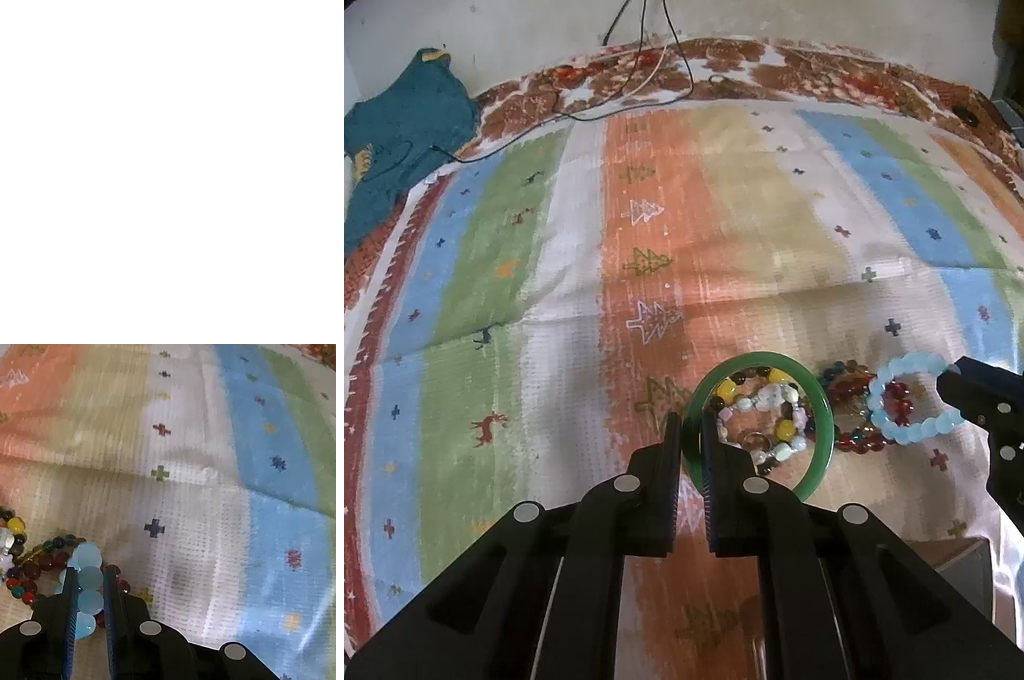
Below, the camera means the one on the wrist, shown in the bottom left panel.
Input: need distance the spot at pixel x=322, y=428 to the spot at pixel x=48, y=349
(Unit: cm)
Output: 43.7
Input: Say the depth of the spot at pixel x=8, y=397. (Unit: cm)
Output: 25.9
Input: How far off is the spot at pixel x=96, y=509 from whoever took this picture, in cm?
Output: 21.9
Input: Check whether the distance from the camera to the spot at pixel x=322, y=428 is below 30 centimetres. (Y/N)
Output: N
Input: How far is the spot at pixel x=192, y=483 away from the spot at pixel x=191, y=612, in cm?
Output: 11.5
